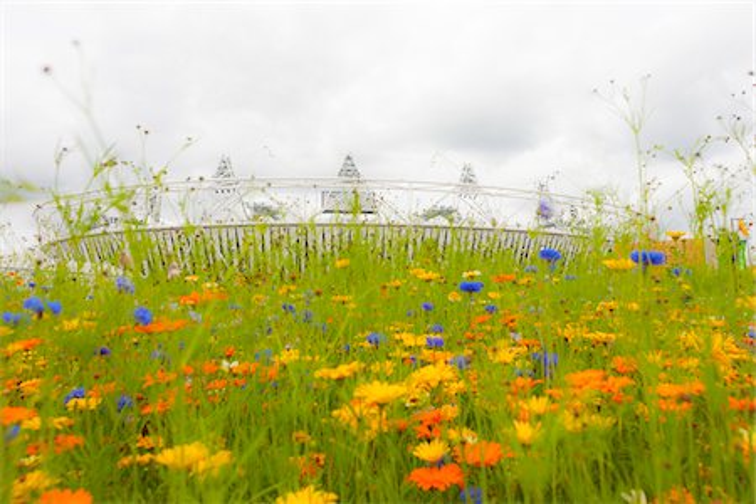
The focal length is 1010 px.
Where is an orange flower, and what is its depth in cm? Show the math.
Location: (481, 454)
Edges: (454, 454), (513, 454)
Span in the image = 513 − 454 = 59 px
Physical span ≈ 5.6 cm
Distance = focal length × physical span / span in the image = 1010 × 5.6 / 59 = 95.9 cm
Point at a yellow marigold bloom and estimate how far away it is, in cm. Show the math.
Location: (183, 456)
Edges: (155, 461), (209, 451)
Span in the image = √((209 − 155)² + (461 − 451)²) = 55 px
Physical span ≈ 4.9 cm
Distance = focal length × physical span / span in the image = 1010 × 4.9 / 55 = 90.0 cm
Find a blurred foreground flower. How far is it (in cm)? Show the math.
Location: (437, 477)
Edges: (407, 479), (464, 476)
Span in the image = √((464 − 407)² + (479 − 476)²) = 57 px
Physical span ≈ 5.4 cm
Distance = focal length × physical span / span in the image = 1010 × 5.4 / 57 = 95.7 cm
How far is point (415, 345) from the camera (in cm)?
136.4
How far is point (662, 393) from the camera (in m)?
1.014
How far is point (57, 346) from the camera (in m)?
1.338
